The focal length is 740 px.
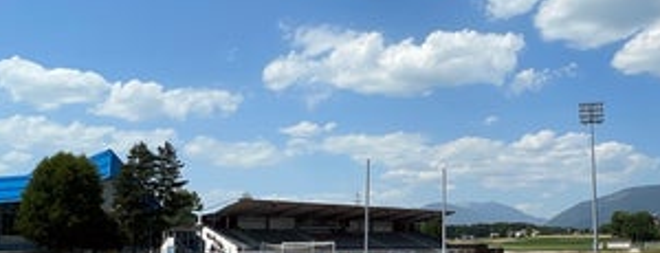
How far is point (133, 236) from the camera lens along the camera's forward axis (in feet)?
265

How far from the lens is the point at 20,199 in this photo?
8476 centimetres

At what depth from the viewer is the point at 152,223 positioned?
8198cm

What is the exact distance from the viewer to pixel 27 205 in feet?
248

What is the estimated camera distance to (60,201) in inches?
2933

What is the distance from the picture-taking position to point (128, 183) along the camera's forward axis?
271 ft

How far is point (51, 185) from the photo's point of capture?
75.4 metres
